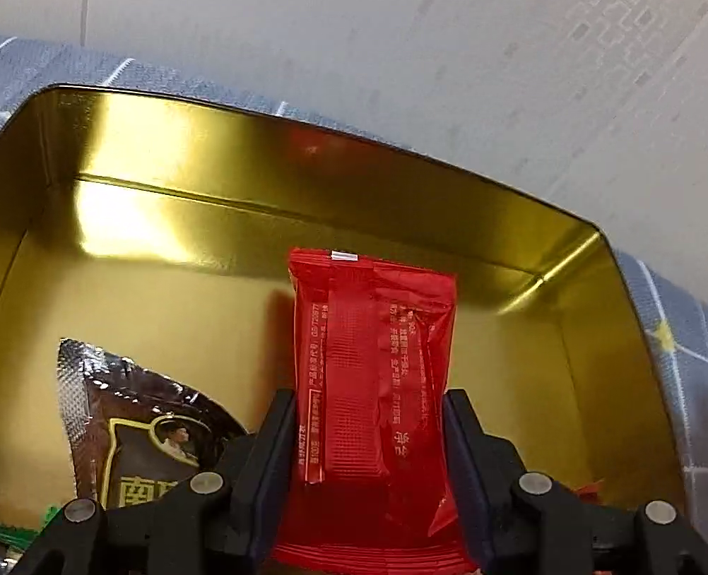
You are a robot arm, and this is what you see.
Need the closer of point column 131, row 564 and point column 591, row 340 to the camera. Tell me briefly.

It looks like point column 131, row 564 is nearer.

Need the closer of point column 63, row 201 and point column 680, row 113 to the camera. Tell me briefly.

It looks like point column 63, row 201 is nearer.

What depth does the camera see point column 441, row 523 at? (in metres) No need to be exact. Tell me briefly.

I'd estimate 0.10 metres.

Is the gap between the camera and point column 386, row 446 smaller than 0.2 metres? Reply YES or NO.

YES

